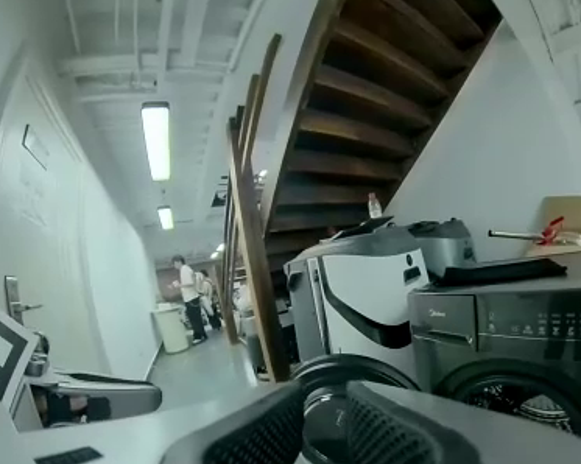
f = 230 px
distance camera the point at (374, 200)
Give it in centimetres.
The camera is 131.5 cm from the point at (374, 200).

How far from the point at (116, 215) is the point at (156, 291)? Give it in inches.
~77.5 in

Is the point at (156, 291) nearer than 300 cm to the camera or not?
no

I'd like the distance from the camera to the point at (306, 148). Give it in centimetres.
The camera is 170.1 cm from the point at (306, 148).

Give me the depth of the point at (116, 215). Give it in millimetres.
It's about 2867 mm away.

